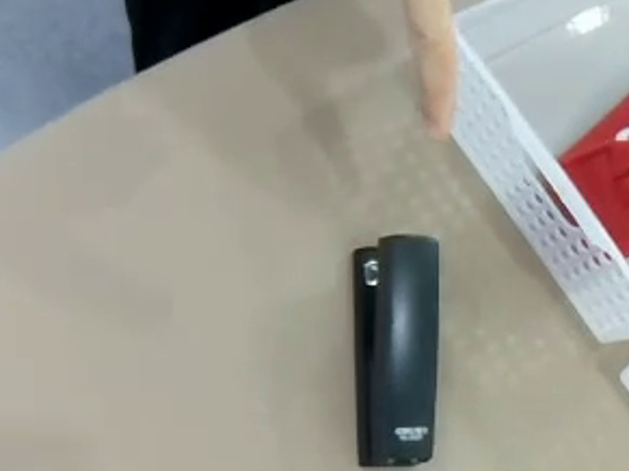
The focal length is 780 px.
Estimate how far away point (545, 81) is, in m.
0.502
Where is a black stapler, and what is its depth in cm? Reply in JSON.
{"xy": [398, 271], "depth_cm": 37.9}
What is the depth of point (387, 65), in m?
0.463
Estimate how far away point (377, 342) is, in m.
0.383
